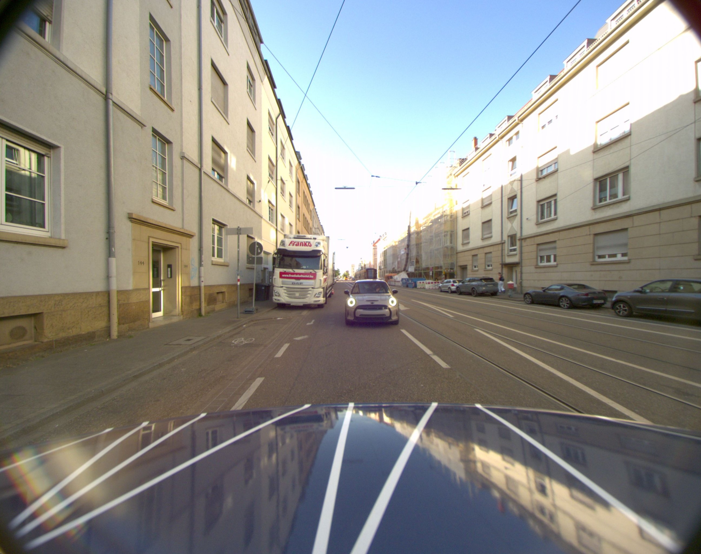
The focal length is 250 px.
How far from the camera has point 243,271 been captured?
13.2 metres

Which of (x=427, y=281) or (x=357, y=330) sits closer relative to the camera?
(x=357, y=330)

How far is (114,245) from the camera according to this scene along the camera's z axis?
5.77 meters

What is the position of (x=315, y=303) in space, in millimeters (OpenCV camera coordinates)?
(-1687, 1089, 11491)

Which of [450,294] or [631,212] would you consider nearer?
[631,212]

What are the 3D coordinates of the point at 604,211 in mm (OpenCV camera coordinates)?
(14135, -3827, 13804)

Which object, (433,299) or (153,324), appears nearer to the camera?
(153,324)

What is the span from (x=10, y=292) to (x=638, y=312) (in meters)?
16.9

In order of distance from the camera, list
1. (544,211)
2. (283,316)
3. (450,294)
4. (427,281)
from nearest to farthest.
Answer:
(283,316)
(544,211)
(450,294)
(427,281)

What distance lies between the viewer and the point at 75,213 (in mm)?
4888

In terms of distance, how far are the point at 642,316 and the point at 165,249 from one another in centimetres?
1643

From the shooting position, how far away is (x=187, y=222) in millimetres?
8413

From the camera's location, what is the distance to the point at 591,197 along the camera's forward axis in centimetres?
1453

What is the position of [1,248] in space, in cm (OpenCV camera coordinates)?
(-537, -49, 378)

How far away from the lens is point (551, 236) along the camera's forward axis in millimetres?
17259

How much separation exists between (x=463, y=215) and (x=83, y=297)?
32181 millimetres

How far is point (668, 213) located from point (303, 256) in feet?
54.4

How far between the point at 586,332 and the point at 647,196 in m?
10.3

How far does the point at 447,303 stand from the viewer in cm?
1485

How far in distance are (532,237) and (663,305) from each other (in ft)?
38.4

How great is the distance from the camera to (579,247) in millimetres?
15193

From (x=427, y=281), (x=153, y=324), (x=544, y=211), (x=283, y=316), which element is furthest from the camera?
(x=427, y=281)

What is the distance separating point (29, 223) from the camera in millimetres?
4688
